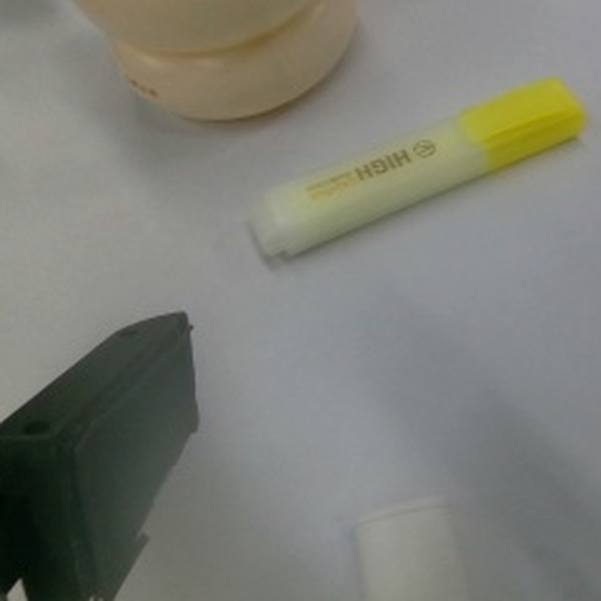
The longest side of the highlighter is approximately 0.12 m.
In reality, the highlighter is 0.02 m wide.
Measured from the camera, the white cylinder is 0.14 m away.
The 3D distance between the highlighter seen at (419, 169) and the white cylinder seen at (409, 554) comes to 0.12 m.
